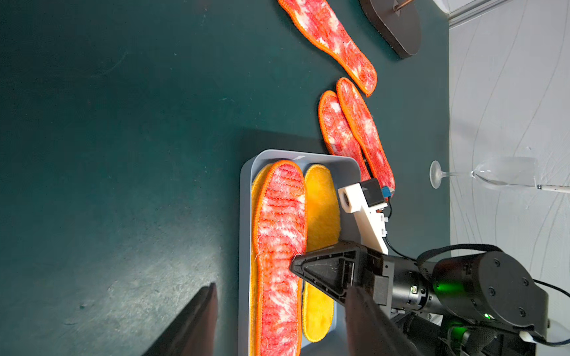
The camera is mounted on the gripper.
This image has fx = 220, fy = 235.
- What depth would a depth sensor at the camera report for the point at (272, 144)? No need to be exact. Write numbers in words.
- Twenty-nine centimetres
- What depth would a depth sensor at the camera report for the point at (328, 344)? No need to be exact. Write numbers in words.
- Thirty-three centimetres
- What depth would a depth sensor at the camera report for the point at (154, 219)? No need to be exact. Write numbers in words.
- Twenty-one centimetres
